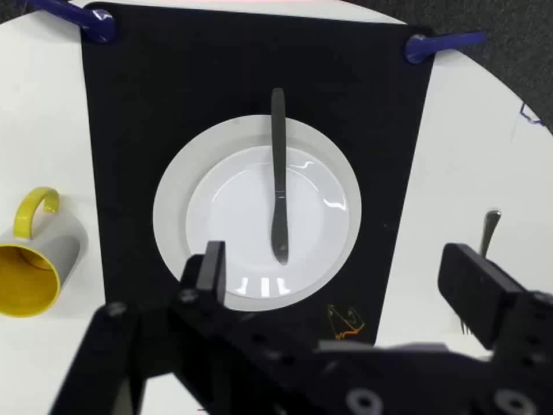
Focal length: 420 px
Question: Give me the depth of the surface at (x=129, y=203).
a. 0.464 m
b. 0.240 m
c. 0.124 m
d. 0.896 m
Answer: a

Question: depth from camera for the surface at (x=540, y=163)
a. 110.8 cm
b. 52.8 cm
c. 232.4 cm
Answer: b

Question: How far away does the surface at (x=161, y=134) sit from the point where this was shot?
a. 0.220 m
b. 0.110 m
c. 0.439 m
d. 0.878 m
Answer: c

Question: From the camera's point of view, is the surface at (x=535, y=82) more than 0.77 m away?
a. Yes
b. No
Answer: a

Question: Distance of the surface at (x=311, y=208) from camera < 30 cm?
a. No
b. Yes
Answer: a

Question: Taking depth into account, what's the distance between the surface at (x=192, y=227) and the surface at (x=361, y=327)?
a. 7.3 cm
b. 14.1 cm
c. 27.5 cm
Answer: c

